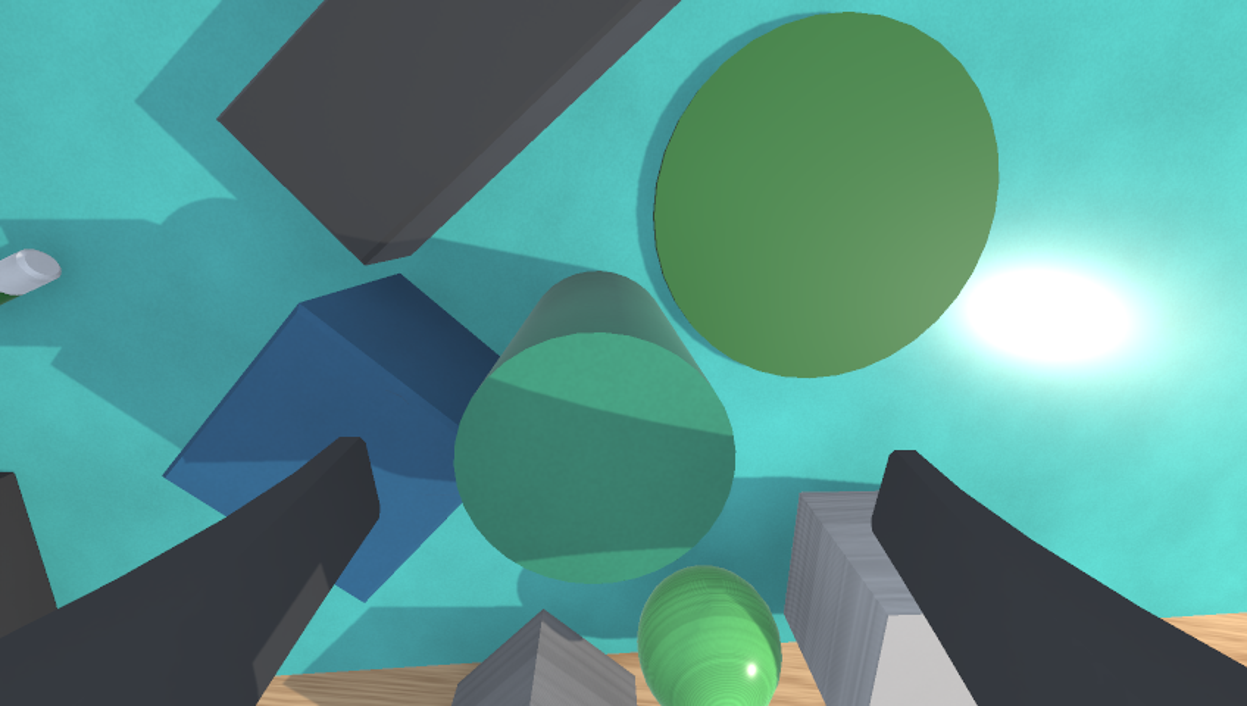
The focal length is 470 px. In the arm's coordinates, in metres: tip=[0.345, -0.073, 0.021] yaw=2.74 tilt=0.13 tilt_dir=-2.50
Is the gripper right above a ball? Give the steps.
Ball: pixel (709, 642)
Going straight down, the gripper lands at: (613, 361)
Gap right in the picture ≈ 0.026 m
Gap up in the picture ≈ -0.069 m
Picture right, in the arm's axes = (cos(yaw), sin(yaw)) = (cos(2.74), sin(2.74)) = (-0.920, 0.391)
Picture up, in the arm's axes = (-sin(yaw), cos(yaw)) = (-0.391, -0.920)
Move = gap right * picture right + gap up * picture up = 0.026 * (-0.920, 0.391) + (-0.069) * (-0.391, -0.920) = (0.003, 0.074) m
Target = tip + move = (0.345, -0.073) + (0.003, 0.074) = (0.348, 0.001) m
Length of the move = sqrt(0.003^2 + 0.074^2) = 0.074 m
Lined up (within 0.02 m)? 0.074 >= 0.02, so no
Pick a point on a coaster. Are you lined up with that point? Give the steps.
Coaster: pixel (827, 194)
Going straight down, the gripper lands at: (613, 361)
Gap right in the picture ≈ 0.058 m
Gap up in the picture ≈ 0.048 m
Picture right, in the arm's axes = (cos(yaw), sin(yaw)) = (cos(2.74), sin(2.74)) = (-0.920, 0.391)
Picture up, in the arm's axes = (-sin(yaw), cos(yaw)) = (-0.391, -0.920)
Move = gap right * picture right + gap up * picture up = 0.058 * (-0.920, 0.391) + 0.048 * (-0.391, -0.920) = (-0.072, -0.021) m
Target = tip + move = (0.345, -0.073) + (-0.072, -0.021) = (0.273, -0.094) m
Length of the move = sqrt((-0.072)^2 + (-0.021)^2) = 0.075 m
Lined up (within 0.02 m)? 0.075 >= 0.02, so no
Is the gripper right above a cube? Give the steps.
Cube: pixel (349, 386)
Going straight down, the gripper lands at: (613, 361)
Gap right in the picture ≈ -0.052 m
Gap up in the picture ≈ 0.010 m (measured parallel to the ground, though from here the point appears below the landing spot)
Picture right, in the arm's axes = (cos(yaw), sin(yaw)) = (cos(2.74), sin(2.74)) = (-0.920, 0.391)
Picture up, in the arm's axes = (-sin(yaw), cos(yaw)) = (-0.391, -0.920)
Move = gap right * picture right + gap up * picture up = -0.052 * (-0.920, 0.391) + 0.010 * (-0.391, -0.920) = (0.044, -0.030) m
Target = tip + move = (0.345, -0.073) + (0.044, -0.030) = (0.389, -0.103) m
Length of the move = sqrt(0.044^2 + (-0.030)^2) = 0.053 m
Lined up (within 0.02 m)? 0.053 >= 0.02, so no
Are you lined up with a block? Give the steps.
Block: pixel (421, 103)
Going straight down, the gripper lands at: (613, 361)
Gap right in the picture ≈ -0.040 m
Gap up in the picture ≈ 0.063 m
Picture right, in the arm's axes = (cos(yaw), sin(yaw)) = (cos(2.74), sin(2.74)) = (-0.920, 0.391)
Picture up, in the arm's axes = (-sin(yaw), cos(yaw)) = (-0.391, -0.920)
Move = gap right * picture right + gap up * picture up = -0.040 * (-0.920, 0.391) + 0.063 * (-0.391, -0.920) = (0.012, -0.074) m
Target = tip + move = (0.345, -0.073) + (0.012, -0.074) = (0.357, -0.147) m
Length of the move = sqrt(0.012^2 + (-0.074)^2) = 0.075 m
Lined up (within 0.02 m)? 0.075 >= 0.02, so no
